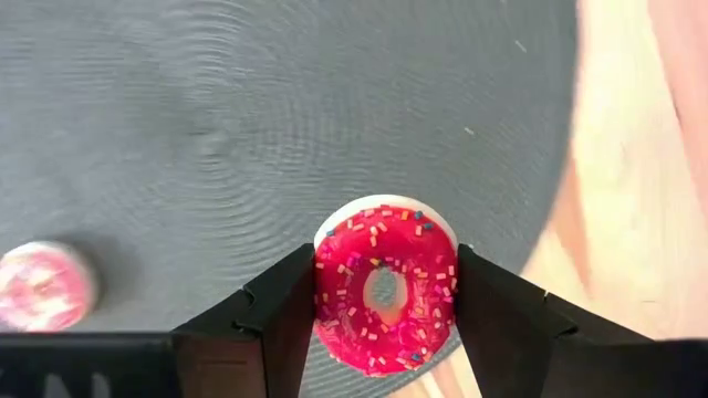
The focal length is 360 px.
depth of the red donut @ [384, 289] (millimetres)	96
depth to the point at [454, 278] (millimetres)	96
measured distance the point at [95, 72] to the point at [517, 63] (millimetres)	212
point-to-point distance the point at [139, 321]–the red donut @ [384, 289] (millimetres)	187
